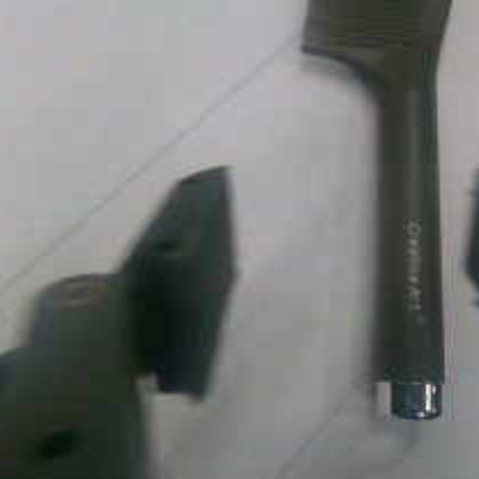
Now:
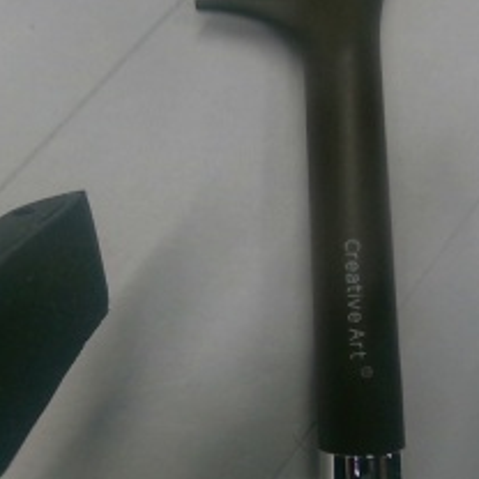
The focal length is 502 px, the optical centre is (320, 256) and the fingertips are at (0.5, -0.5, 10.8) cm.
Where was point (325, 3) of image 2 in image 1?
[399, 56]
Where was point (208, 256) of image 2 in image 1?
[295, 234]
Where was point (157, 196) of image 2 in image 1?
[260, 185]
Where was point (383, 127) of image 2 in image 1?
[438, 147]
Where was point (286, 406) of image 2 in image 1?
[348, 355]
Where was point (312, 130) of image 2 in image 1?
[385, 145]
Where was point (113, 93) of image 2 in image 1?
[233, 106]
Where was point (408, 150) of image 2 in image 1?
[452, 171]
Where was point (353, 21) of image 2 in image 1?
[419, 70]
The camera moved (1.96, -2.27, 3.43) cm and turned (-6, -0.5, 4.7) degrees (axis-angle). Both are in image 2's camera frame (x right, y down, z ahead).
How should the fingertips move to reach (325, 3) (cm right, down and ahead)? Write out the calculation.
Same point in image 1: (399, 56)
Lens distortion: small
Corrected for the turn = (399, 56) rotated by (6, 0.5, -4.7) degrees = (388, -15)
Shift in x = 388 - 325 = 63 px
Pixels from centre = 388 - 320 = 68 px
Depth = (focal length · move right - pixels from centre · move ahead) / shift = (502 · 1.96 - 68 · 3.43) / 63 = (983.92 - 233.24) / 63 = 750.68 / 63 = 11.9 cm
Right of the camera = (x - centre x) · depth / focal length = (325 - 320) · 11.9 / 502 = 0.1 cm
Down from the camera = (y - centre y) · depth / focal length = (3 - 256) · 11.9 / 502 = -6.0 cm
From the fingertips = (right, down, depth) - fingertips = (0.1, -6.0, 11.9) - (0.5, -0.5, 10.8) = (-0.4, -5.5, 1.1) cm
Between the fingers? no
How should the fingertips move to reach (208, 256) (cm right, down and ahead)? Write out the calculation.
Same point in image 1: (295, 234)
Lens distortion: small
Corrected for the turn = (295, 234) rotated by (6, 0.5, -4.7) degrees = (295, 183)
Shift in x = 295 - 208 = 87 px
Pixels from centre = 295 - 320 = -25 px
Depth = (focal length · move right - pixels from centre · move ahead) / shift = (502 · 1.96 - (-25) · 3.43) / 87 = (983.92 - (-85.75)) / 87 = 1069.67 / 87 = 12.3 cm
Right of the camera = (x - centre x) · depth / focal length = (208 - 320) · 12.3 / 502 = -2.7 cm
Down from the camera = (y - centre y) · depth / focal length = (256 - 256) · 12.3 / 502 = 0.0 cm
From the fingertips = (right, down, depth) - fingertips = (-2.7, 0.0, 12.3) - (0.5, -0.5, 10.8) = (-3.2, 0.5, 1.5) cm
Between the fingers? maybe
